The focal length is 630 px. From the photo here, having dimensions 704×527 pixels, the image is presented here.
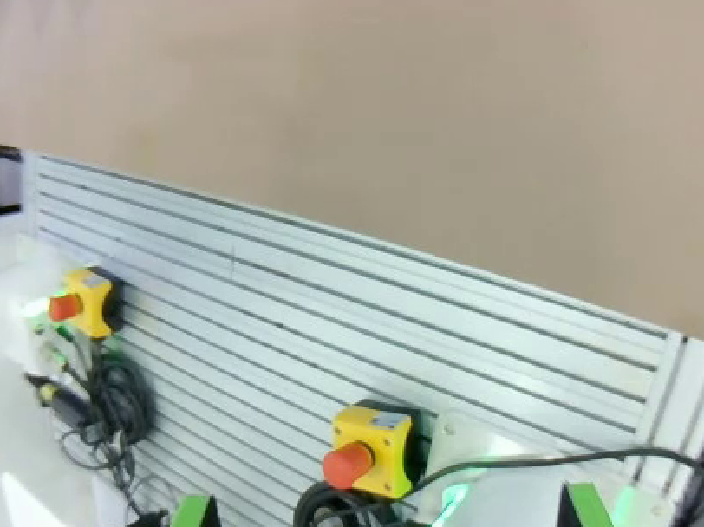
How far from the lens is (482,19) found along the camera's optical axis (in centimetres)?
37.2

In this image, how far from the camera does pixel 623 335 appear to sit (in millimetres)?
489

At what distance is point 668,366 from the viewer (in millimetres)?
469

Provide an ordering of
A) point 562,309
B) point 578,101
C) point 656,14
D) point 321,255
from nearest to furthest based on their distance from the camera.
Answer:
point 656,14
point 578,101
point 562,309
point 321,255

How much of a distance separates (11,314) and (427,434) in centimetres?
64.3

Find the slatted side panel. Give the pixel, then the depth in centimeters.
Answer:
(347, 347), 65.8 centimeters

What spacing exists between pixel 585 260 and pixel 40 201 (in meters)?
0.902

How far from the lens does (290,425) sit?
0.732 m

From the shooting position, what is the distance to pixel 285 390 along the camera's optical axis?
2.377ft

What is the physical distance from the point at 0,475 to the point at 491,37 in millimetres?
2226

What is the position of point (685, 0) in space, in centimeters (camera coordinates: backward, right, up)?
(-30.0, 18.4, 15.2)

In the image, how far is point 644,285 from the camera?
0.348 metres

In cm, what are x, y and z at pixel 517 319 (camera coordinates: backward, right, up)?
(-54.2, 14.5, -4.8)

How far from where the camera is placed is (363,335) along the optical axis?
2.107 ft

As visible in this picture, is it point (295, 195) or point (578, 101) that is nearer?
point (578, 101)

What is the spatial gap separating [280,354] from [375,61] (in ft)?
1.296

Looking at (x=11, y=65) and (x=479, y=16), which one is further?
(x=11, y=65)

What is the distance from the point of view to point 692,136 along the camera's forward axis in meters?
0.316
